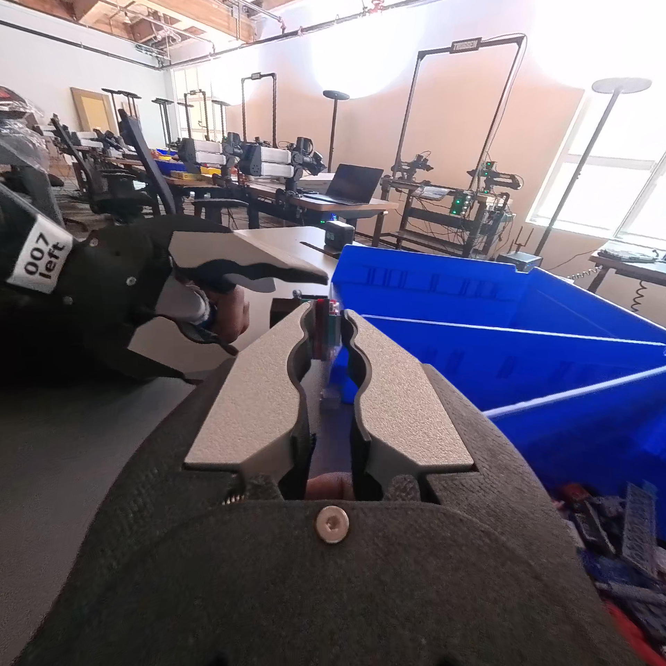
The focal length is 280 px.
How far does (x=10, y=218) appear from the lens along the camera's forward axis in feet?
0.443

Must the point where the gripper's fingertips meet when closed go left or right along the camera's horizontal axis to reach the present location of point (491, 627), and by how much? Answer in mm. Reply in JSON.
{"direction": "right", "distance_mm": 24}

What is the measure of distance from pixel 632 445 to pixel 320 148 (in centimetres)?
517.6

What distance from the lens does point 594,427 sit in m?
0.182

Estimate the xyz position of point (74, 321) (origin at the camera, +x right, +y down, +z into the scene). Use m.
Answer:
(-0.155, -0.007, 0.168)

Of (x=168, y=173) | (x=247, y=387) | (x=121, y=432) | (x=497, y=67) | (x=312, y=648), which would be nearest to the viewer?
(x=312, y=648)

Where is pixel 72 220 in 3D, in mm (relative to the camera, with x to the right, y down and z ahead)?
(-2909, -1256, 3118)

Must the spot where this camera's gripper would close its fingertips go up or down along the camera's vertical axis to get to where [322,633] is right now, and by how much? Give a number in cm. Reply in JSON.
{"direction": "down", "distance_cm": 5.7}

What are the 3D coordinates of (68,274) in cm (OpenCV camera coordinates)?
(-16.5, -3.6, 17.4)

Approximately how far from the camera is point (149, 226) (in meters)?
0.181

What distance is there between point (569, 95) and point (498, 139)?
61.7 centimetres

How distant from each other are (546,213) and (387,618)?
13.604ft

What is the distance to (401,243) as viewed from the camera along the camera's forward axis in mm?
3791

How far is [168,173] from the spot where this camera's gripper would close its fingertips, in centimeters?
301.7

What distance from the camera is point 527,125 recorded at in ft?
9.659

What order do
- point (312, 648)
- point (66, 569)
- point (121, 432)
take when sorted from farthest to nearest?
point (121, 432)
point (66, 569)
point (312, 648)

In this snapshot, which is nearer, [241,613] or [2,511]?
[241,613]

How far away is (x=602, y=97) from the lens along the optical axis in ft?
8.613

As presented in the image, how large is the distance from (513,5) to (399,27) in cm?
122.6

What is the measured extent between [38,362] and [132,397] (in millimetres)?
93

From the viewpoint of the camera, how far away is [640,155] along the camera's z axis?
8.449ft

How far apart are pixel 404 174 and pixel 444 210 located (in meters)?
0.630

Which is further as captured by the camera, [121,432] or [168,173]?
[168,173]

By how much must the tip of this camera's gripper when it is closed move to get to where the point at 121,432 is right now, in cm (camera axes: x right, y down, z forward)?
(-16.1, 9.1, 6.2)

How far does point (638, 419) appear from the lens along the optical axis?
213 mm

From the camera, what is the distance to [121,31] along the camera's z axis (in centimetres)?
499.9

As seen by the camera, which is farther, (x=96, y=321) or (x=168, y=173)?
(x=168, y=173)
